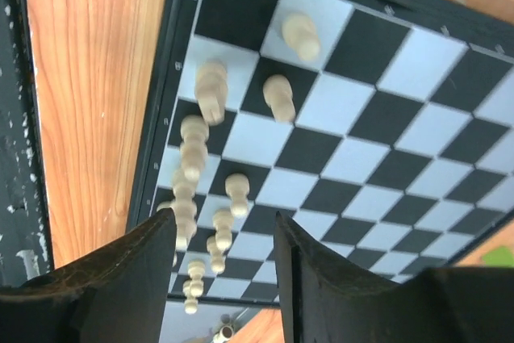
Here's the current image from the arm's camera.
The estimated depth of the small pale cream chess pawn seen at 211,76 from the camera is 169 millimetres.
For the small pale cream chess pawn seen at 211,76, the width is 16 millimetres.
The camera is separated from the board seen at 432,140 by 226 millimetres.
